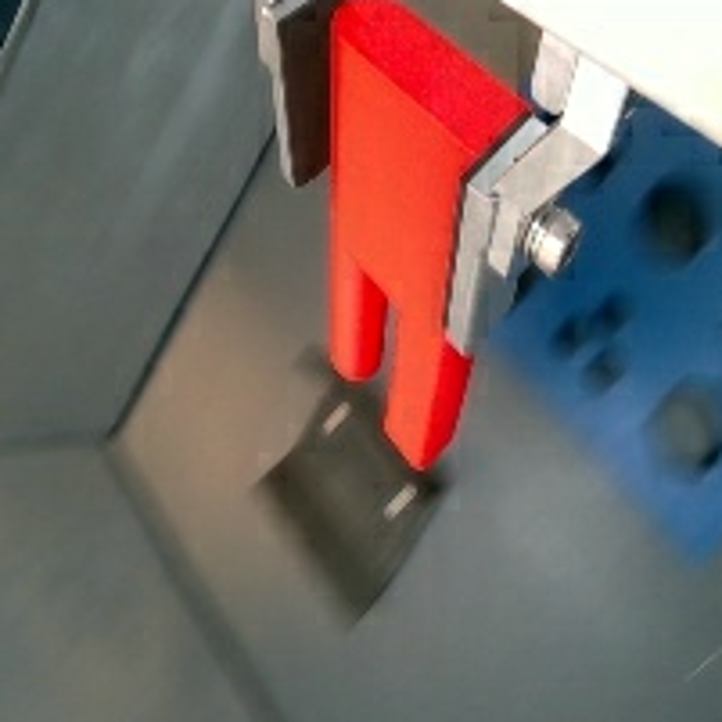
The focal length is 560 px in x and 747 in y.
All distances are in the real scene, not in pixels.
Q1. distance pixel 325,619 and pixel 486,238
A1. Best guess: 417 millimeters.

Q2. distance pixel 102,504 and pixel 619,533
A2. Best guess: 469 millimeters.

Q3. distance pixel 526,565 and pixel 472,713
A3. Best guess: 94 millimeters.

Q4. how much deeper in the frame is pixel 102,504 than pixel 325,619
A4. Something like 79 millimeters.

Q5. farther from camera: pixel 486,238 than pixel 472,713?
A5. No

